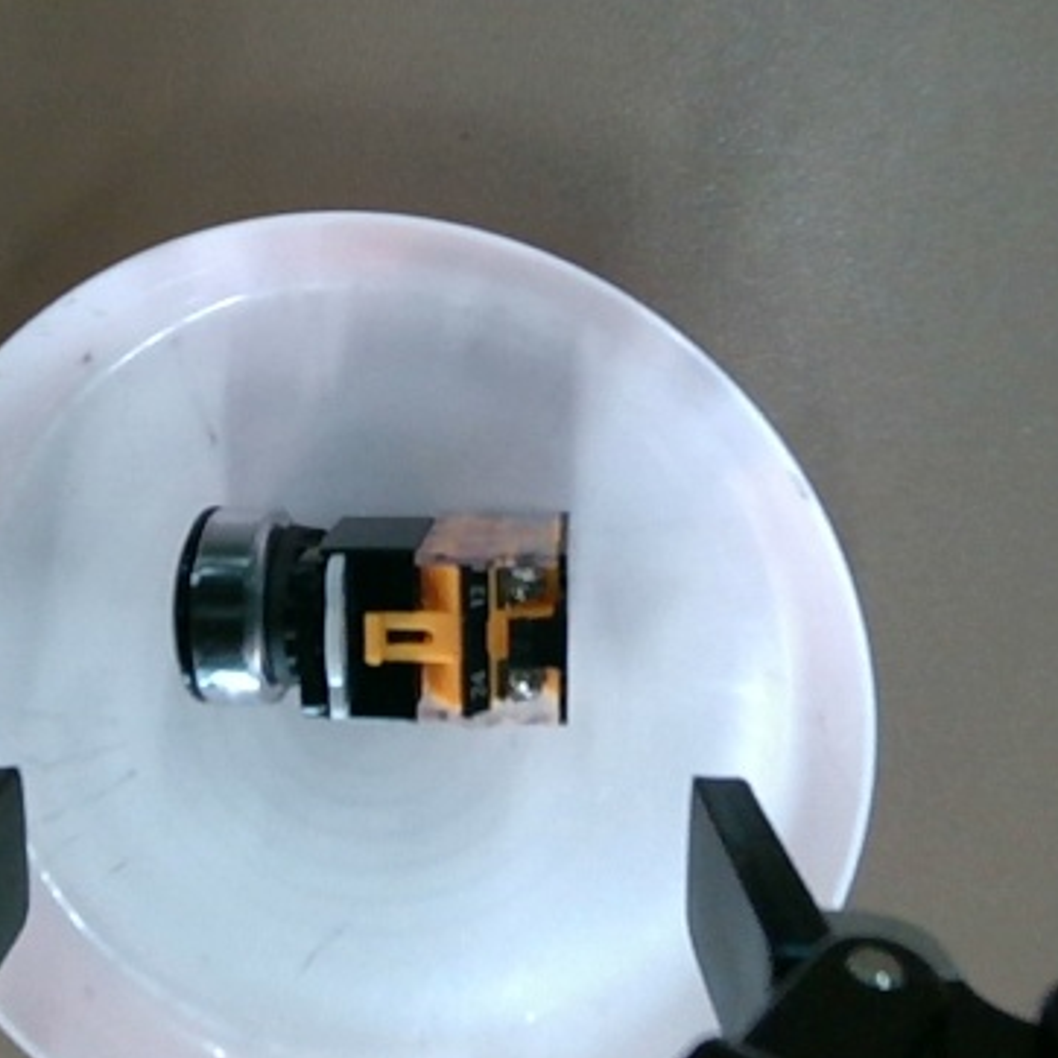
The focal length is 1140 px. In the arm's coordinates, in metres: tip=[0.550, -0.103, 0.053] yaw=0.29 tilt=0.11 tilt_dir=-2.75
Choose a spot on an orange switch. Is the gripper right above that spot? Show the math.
Orange switch: at (378, 621)
Going straight down, the gripper lands at: (418, 660)
Error right in the image ≈ -0.001 m
Error up in the image ≈ 0.020 m
Image right, in the arm's axes = (cos(yaw), sin(yaw)) = (cos(0.29), sin(0.29)) = (0.958, 0.286)
Image up, in the arm's axes = (-sin(yaw), cos(yaw)) = (-0.286, 0.958)
Move = error right × image right + error up × image up = -0.001 × (0.958, 0.286) + 0.020 × (-0.286, 0.958) = (-0.007, 0.019) m
New position = tip + move = (0.550, -0.103) + (-0.007, 0.019) = (0.543, -0.084) m
Distance to move = √((-0.007)² + 0.019²) = 0.02025 m
Lined up (within 0.02 m)? 0.02025 ≥ 0.02, so no
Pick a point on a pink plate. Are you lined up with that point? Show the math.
Pink plate: at (86, 477)
Going straight down, the gripper lands at: (418, 660)
Error right in the image ≈ -0.063 m
Error up in the image ≈ 0.038 m
Image right, in the arm's axes = (cos(yaw), sin(yaw)) = (cos(0.29), sin(0.29)) = (0.958, 0.286)
Image up, in the arm's axes = (-sin(yaw), cos(yaw)) = (-0.286, 0.958)
Move = error right × image right + error up × image up = -0.063 × (0.958, 0.286) + 0.038 × (-0.286, 0.958) = (-0.071, 0.018) m
New position = tip + move = (0.550, -0.103) + (-0.071, 0.018) = (0.479, -0.085) m
Distance to move = √((-0.071)² + 0.018²) = 0.073 m
Lined up (within 0.02 m)? 0.073 ≥ 0.02, so no
